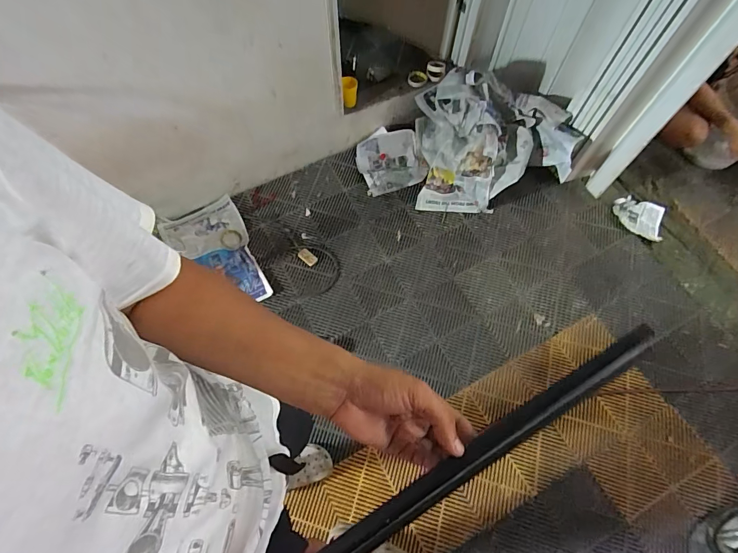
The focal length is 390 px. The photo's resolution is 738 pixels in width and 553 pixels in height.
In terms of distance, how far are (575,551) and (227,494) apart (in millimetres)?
1305

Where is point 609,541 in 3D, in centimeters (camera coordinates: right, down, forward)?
(74.6, 82.1, 119.7)

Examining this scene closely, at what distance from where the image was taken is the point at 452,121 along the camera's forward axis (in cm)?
163.7

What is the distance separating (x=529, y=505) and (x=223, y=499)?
1238 millimetres

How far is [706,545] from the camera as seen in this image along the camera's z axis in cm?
107.9

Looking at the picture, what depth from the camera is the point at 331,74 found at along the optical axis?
4.590ft

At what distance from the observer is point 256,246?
1.580 metres

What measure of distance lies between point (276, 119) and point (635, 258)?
1.549m

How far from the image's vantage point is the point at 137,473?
0.258 meters

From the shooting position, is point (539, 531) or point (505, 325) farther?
point (505, 325)

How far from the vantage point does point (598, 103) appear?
4.460 ft

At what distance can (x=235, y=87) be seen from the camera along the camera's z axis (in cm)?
129.6

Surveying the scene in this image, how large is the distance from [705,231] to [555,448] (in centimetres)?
118.2

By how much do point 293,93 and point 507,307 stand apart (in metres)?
1.151

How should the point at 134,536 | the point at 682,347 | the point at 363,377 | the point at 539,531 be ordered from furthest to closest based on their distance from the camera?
the point at 682,347 → the point at 539,531 → the point at 363,377 → the point at 134,536

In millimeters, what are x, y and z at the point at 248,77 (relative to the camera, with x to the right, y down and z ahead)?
(-403, -666, 1295)

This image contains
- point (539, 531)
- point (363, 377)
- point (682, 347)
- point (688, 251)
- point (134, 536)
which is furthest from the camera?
point (688, 251)

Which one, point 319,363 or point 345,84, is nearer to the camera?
point 319,363

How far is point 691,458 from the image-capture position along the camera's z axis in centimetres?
127.9

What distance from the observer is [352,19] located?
188.0cm

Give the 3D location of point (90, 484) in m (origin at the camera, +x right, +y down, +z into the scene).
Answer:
(-0.157, 0.118, 0.218)

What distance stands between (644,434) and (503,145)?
1.166 meters

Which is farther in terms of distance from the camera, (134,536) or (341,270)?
(341,270)
